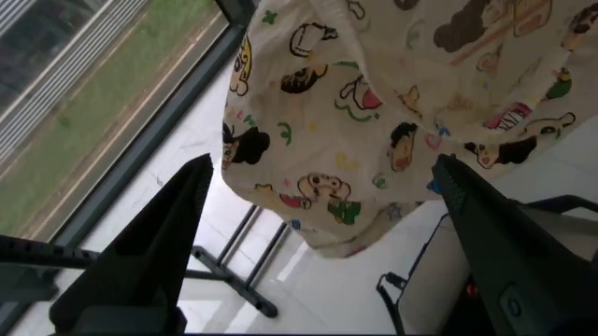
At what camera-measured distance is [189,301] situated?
1011 mm
